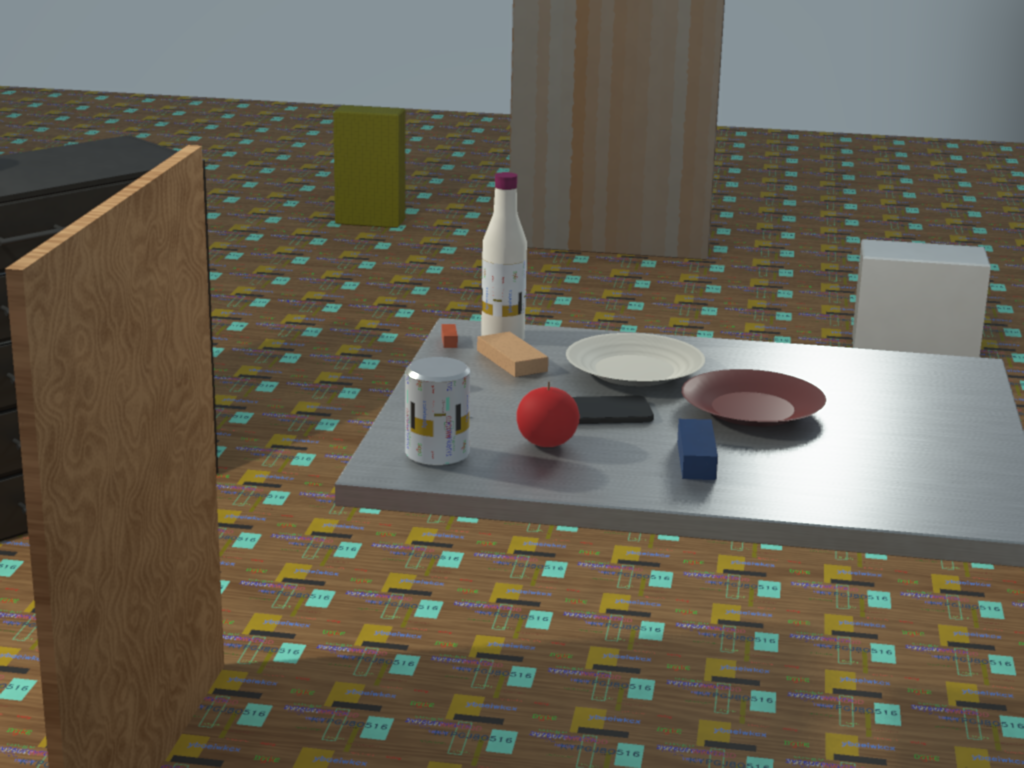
Would you say the can seen at x=437, y=411 or the bottle seen at x=504, y=263 is farther from the camera? The bottle
Would you say the block seen at x=449, y=335 or the point at x=564, y=506 is farther from the camera? The block seen at x=449, y=335
Would you say the point at x=542, y=53 or the point at x=515, y=222 is farther from the camera? The point at x=542, y=53
Would you say the point at x=3, y=463 or the plate seen at x=754, y=396 is farther from the camera? The point at x=3, y=463
Would you say the point at x=606, y=358 or the point at x=942, y=286 is farther from the camera? The point at x=942, y=286
From where this photo was taken, how far away is the point at x=122, y=506? A rough figure will do. About 2.3 metres
